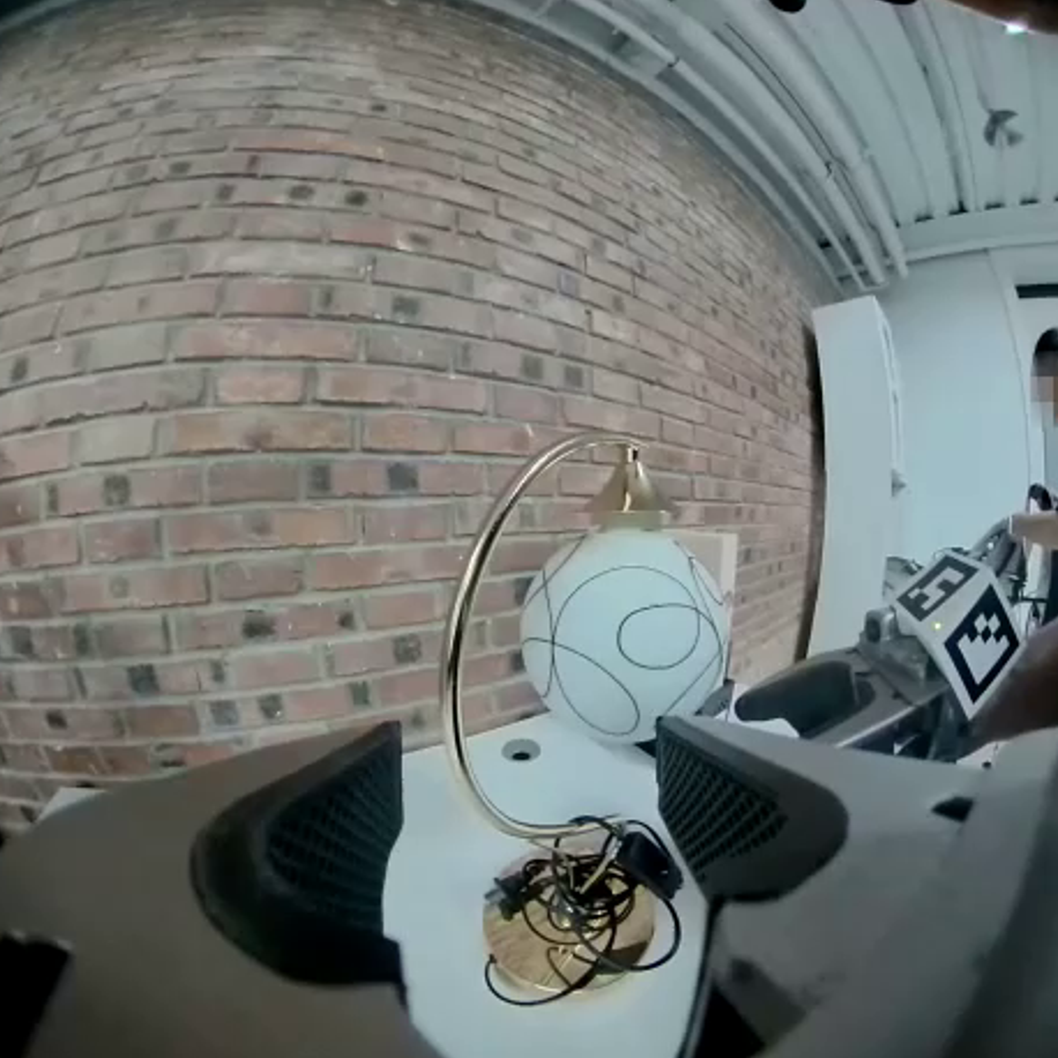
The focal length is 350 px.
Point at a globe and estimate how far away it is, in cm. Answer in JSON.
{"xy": [624, 624], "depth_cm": 16.2}
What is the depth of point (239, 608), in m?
0.35
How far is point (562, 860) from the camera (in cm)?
25.5
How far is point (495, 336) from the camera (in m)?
0.46
